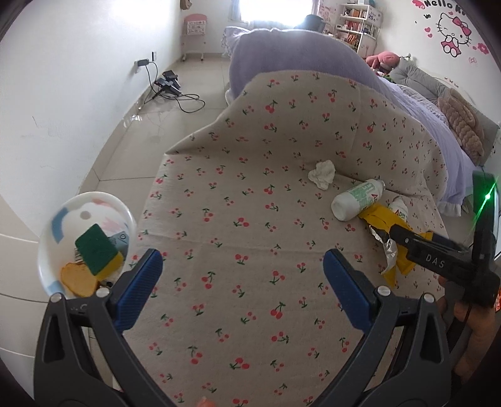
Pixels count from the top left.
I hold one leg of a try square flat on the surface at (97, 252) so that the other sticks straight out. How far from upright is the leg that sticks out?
roughly 3 deg
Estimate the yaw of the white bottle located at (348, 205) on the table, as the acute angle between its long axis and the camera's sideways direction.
roughly 26 deg
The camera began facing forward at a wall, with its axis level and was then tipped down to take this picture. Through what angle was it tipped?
roughly 52 deg
